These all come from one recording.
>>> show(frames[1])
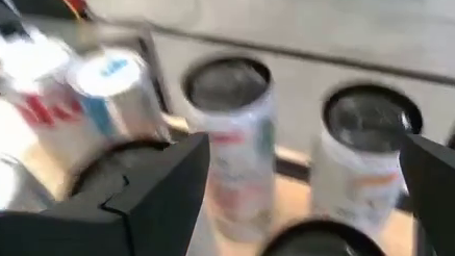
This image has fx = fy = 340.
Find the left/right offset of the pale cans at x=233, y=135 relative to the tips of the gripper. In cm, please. left: 3.5
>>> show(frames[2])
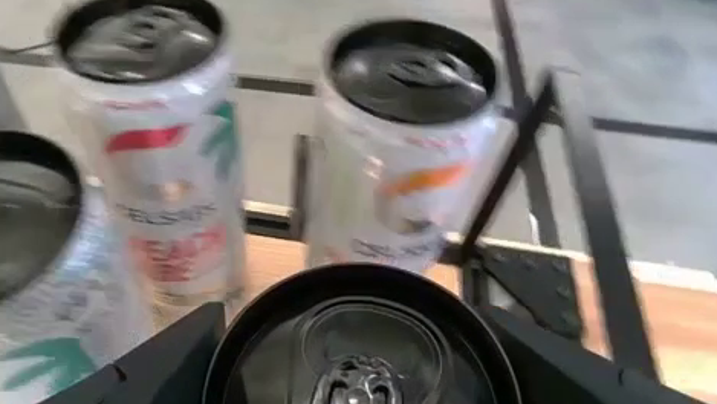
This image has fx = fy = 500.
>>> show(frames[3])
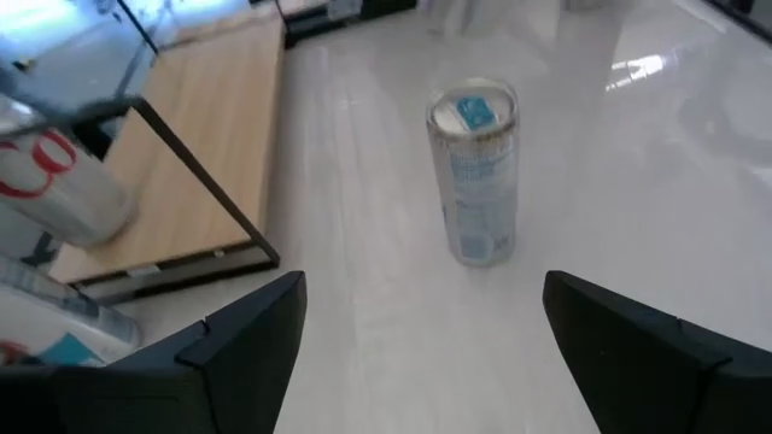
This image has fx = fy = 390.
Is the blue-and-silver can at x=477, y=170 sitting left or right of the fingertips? right
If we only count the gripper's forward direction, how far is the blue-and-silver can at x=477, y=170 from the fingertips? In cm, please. 12.2
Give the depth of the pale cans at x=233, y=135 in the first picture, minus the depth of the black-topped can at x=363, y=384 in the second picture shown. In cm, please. 10.9
